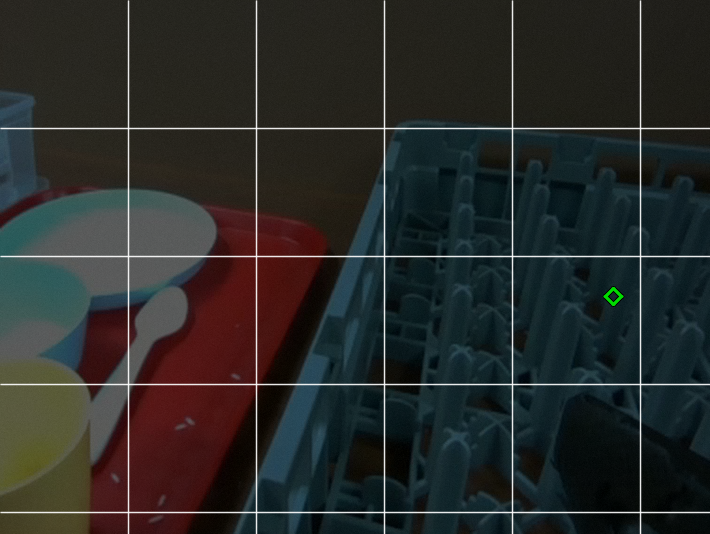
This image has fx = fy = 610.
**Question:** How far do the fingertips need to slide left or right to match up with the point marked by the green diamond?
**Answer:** Maybe 24.0 centimetres right.

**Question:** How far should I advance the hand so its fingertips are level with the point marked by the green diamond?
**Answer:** Roughly 28.8 centimetres.

